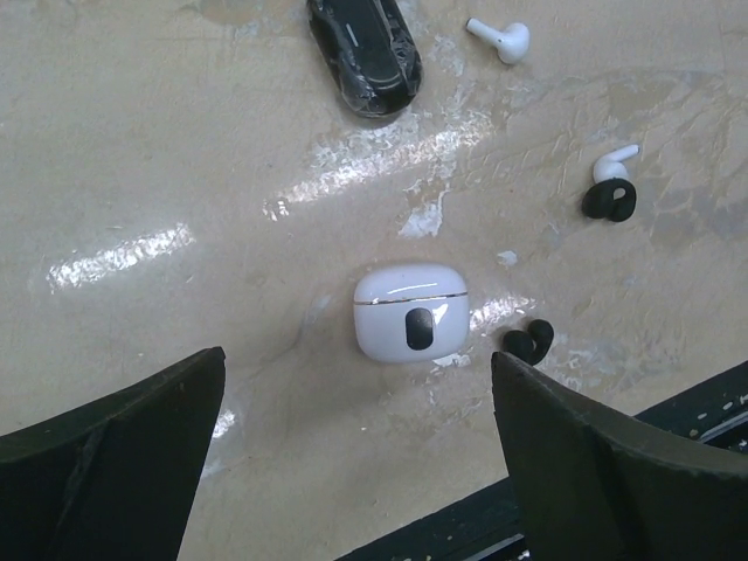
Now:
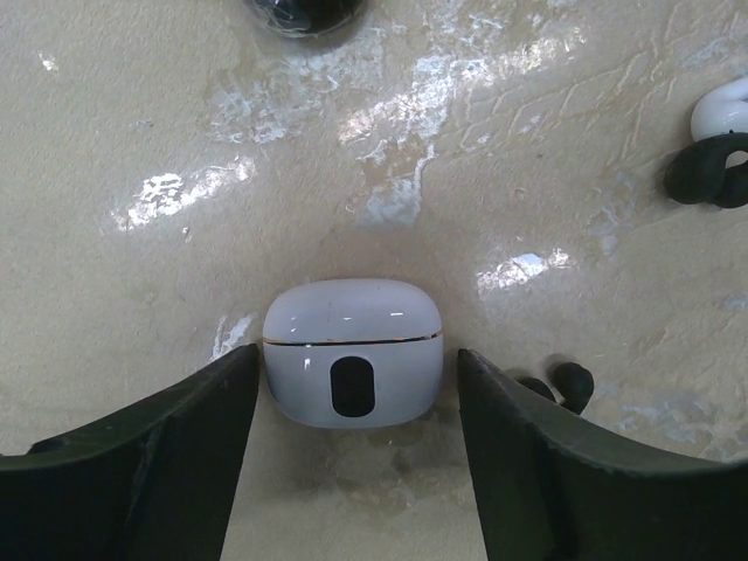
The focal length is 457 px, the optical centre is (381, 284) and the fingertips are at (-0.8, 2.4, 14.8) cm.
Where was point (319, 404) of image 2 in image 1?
[396, 342]
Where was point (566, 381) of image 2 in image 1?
[537, 330]
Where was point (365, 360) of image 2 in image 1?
[427, 310]
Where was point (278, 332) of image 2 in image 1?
[366, 296]
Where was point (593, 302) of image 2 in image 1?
[547, 281]
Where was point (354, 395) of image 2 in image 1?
[421, 334]
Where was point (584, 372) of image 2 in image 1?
[547, 324]
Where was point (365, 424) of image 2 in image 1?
[423, 357]
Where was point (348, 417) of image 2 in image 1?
[415, 350]
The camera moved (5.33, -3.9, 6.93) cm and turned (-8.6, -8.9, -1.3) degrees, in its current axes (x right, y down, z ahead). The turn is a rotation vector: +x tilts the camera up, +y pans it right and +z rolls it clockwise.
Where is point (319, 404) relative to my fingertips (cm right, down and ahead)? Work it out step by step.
Match in image 1: (396, 342)
Lens distortion: small
Corrected for the turn = (396, 342) rotated by (8.6, 8.9, 1.3) degrees = (467, 275)
Shift in x = 467 − 319 = 148 px
Pixels from centre = 467 − 381 = 86 px
Depth = (focal length × move right − pixels from centre × move ahead) / shift = (457 × 5.33 − 86 × 6.93) / 148 = (2435.81 − 595.98) / 148 = 1839.83 / 148 = 12.4 cm
Right of the camera = (x − centre x) × depth / focal length = (319 − 381) × 12.4 / 457 = -1.7 cm
Down from the camera = (y − centre y) × depth / focal length = (404 − 284) × 12.4 / 457 = 3.3 cm
Offset = (right, down, depth) − fingertips = (-1.7, 3.3, 12.4) − (-0.8, 2.4, 14.8) = (-0.9, 0.9, -2.4) cm
Between the fingers? maybe
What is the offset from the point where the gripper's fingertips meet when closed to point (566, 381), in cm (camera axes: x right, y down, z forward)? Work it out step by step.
Match in image 1: (537, 330)
Lens distortion: small
Corrected for the turn = (537, 330) rotated by (8.6, 8.9, 1.3) degrees = (620, 266)
Shift in y = 266 − 381 = -115 px
Pixels from centre = 266 − 284 = -18 px
Depth = (focal length × move down − pixels from centre × move ahead) / shift = (457 × (-3.9) − (-18) × 6.93) / (-115) = (-1782.3 − (-124.74)) / (-115) = -1657.56 / (-115) = 14.4 cm
Right of the camera = (x − centre x) × depth / focal length = (566 − 381) × 14.4 / 457 = 5.8 cm
Down from the camera = (y − centre y) × depth / focal length = (381 − 284) × 14.4 / 457 = 3.1 cm
Offset = (right, down, depth) − fingertips = (5.8, 3.1, 14.4) − (-0.8, 2.4, 14.8) = (6.6, 0.7, -0.4) cm
Between the fingers? no
